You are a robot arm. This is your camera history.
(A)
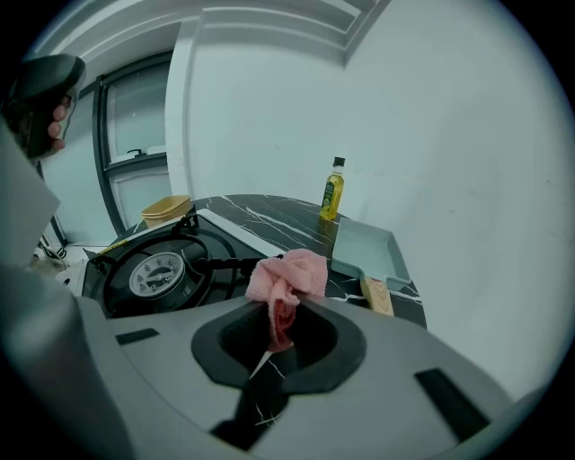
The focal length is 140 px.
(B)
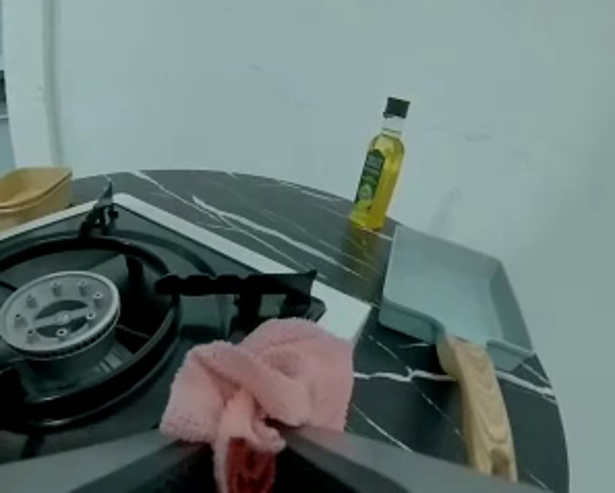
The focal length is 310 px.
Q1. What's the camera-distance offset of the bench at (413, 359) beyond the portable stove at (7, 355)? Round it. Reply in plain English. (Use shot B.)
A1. Compared with the portable stove at (7, 355), the bench at (413, 359) is farther from the lens by 18 cm.

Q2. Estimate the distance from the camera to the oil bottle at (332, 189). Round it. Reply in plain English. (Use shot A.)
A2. The oil bottle at (332, 189) lies at roughly 42 cm from the camera.

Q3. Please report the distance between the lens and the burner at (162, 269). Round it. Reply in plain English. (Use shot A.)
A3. The camera sees the burner at (162, 269) at a depth of 13 cm.

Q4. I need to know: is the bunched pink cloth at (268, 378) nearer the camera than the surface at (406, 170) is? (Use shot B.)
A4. Yes.

